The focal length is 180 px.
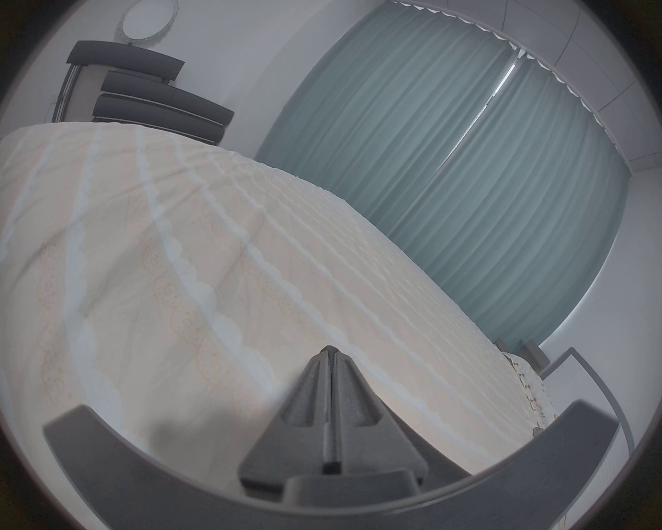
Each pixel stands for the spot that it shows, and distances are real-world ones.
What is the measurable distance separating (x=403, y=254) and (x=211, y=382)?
0.944 meters

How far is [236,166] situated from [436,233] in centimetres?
126.9

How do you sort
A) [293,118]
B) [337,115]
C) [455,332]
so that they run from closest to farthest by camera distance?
[455,332]
[337,115]
[293,118]

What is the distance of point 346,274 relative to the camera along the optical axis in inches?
10.40

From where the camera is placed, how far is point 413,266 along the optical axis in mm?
811

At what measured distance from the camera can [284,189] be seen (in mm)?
425

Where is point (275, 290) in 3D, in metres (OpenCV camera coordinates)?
(-0.046, 0.023, 0.149)

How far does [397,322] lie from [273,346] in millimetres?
193

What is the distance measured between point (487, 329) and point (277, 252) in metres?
1.637

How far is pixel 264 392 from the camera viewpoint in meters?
0.081

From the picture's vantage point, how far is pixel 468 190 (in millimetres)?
1004

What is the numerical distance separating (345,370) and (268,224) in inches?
8.14

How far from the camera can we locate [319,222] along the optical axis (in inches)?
15.10

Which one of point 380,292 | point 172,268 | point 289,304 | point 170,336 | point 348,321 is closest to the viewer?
point 170,336

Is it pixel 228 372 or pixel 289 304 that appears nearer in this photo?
pixel 228 372

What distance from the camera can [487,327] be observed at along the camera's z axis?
1.064 m

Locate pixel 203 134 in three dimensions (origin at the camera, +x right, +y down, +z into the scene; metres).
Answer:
(-1.127, -1.168, 1.180)

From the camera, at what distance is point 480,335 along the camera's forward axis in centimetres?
69.8

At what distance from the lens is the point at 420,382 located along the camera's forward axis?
16.3 centimetres

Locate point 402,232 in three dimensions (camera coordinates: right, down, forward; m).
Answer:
(0.540, -0.234, 1.262)

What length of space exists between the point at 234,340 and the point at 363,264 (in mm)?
282

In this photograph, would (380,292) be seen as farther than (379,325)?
Yes

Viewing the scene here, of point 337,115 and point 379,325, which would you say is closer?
point 379,325
